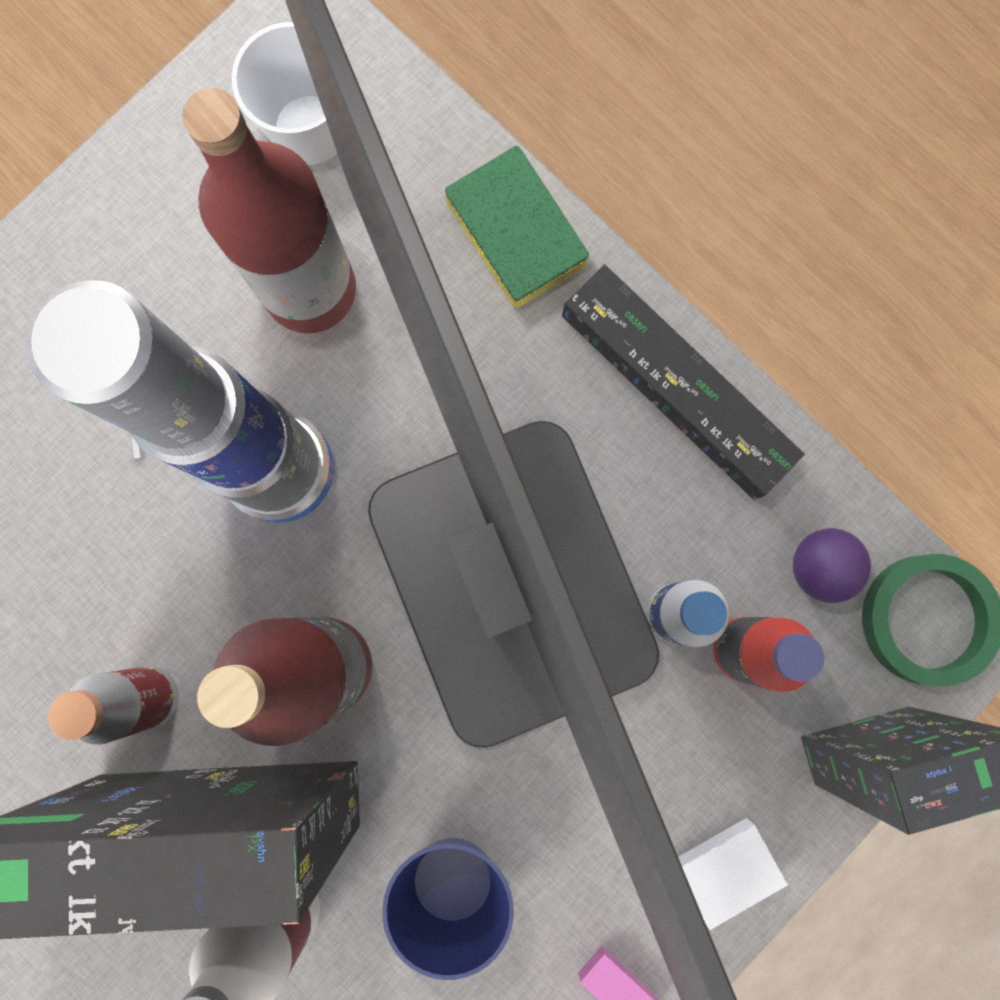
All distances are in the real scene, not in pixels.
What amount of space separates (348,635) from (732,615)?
298mm

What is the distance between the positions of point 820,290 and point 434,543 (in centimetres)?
121.1

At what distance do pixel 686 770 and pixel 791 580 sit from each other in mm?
168

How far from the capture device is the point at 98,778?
0.798 m

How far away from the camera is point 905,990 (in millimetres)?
1040

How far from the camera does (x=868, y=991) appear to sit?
1.090 metres

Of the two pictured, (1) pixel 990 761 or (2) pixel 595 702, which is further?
(1) pixel 990 761

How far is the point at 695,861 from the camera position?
79.2 centimetres

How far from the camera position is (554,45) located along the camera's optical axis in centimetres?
185.9

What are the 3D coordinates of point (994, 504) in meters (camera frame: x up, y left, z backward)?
(-0.007, -0.818, -1.781)

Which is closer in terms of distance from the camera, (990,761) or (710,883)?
(990,761)

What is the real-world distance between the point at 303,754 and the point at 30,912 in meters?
0.281

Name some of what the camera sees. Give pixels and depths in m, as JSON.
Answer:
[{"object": "monitor", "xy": [579, 535], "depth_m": 0.835}, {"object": "bottle", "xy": [768, 653], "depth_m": 0.707}]

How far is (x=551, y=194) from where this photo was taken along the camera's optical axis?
34.37 inches

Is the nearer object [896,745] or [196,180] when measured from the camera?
[896,745]

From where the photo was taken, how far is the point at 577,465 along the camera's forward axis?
0.840 metres

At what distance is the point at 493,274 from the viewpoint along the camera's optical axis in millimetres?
858

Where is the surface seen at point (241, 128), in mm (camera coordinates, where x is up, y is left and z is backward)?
(197, 137, -572)
